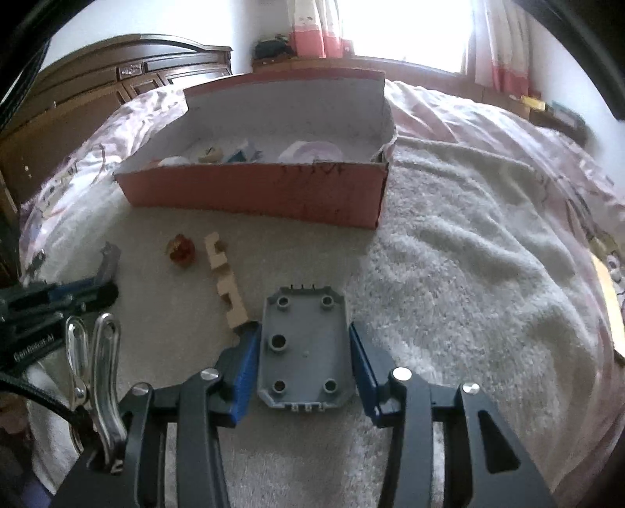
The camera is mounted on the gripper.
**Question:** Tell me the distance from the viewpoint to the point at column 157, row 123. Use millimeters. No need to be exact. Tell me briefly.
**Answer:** 492 millimetres, roughly.

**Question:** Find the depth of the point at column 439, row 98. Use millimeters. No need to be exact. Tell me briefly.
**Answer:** Looks like 362 millimetres.

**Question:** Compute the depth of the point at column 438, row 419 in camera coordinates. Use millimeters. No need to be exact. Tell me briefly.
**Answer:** Depth: 61 millimetres.

